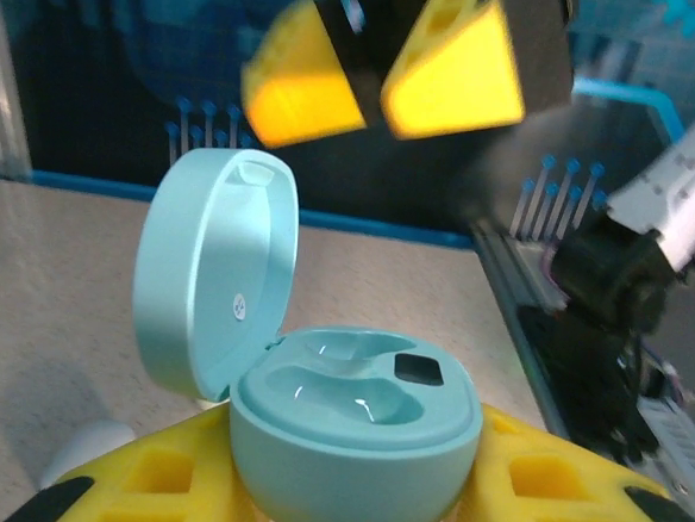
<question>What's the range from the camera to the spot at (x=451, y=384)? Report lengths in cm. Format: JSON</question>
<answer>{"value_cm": 7.5}</answer>
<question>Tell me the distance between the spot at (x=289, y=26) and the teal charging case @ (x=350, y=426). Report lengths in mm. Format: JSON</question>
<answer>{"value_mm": 186}</answer>
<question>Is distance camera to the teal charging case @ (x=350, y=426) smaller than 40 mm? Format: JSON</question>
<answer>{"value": false}</answer>
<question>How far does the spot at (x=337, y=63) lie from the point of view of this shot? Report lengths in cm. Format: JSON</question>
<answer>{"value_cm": 20.6}</answer>
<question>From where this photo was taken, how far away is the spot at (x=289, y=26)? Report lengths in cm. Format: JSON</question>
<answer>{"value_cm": 19.7}</answer>
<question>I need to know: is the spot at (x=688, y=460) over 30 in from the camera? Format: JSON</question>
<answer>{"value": false}</answer>
